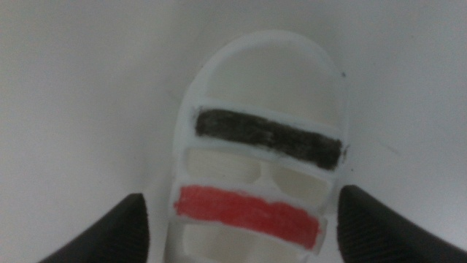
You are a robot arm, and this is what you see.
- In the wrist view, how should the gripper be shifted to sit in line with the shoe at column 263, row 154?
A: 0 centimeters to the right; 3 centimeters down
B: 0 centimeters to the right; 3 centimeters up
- B: 0 centimeters to the right; 3 centimeters up
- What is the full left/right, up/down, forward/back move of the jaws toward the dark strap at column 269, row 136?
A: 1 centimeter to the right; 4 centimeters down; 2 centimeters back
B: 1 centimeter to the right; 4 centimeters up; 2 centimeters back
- B: 1 centimeter to the right; 4 centimeters up; 2 centimeters back
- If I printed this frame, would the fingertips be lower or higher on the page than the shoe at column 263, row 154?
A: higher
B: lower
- B: lower
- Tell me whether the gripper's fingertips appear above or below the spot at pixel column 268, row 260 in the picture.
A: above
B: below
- A: above
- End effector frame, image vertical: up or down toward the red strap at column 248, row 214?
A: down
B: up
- B: up
